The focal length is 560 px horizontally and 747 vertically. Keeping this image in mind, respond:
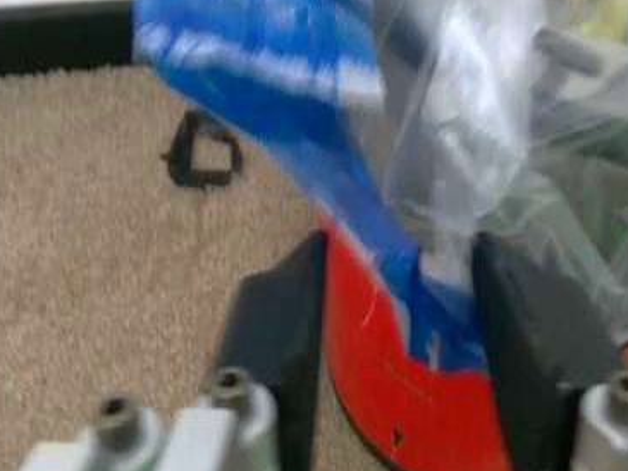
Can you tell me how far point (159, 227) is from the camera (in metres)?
0.442

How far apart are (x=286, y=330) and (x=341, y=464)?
269mm

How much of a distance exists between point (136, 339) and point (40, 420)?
69mm

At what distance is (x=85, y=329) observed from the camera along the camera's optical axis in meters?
0.401

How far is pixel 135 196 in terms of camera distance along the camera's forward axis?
0.455 meters

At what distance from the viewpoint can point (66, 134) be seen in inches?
18.97

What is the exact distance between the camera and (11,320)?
0.403 metres

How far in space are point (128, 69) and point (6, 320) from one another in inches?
7.84

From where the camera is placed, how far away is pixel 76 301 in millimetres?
411

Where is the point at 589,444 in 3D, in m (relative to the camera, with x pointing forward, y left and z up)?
(0.084, -0.044, -0.025)

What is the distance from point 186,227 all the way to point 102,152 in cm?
9.4

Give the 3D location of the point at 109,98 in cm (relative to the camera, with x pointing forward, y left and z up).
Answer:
(50.1, 17.5, 8.8)

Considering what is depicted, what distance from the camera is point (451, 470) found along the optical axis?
320 millimetres

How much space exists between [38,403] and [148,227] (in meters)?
0.122

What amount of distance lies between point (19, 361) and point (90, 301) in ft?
0.173

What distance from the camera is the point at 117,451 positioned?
8.7 cm

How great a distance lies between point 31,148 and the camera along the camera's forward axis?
475mm

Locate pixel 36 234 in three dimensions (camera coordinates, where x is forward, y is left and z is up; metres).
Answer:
(0.438, 0.208, 0.000)
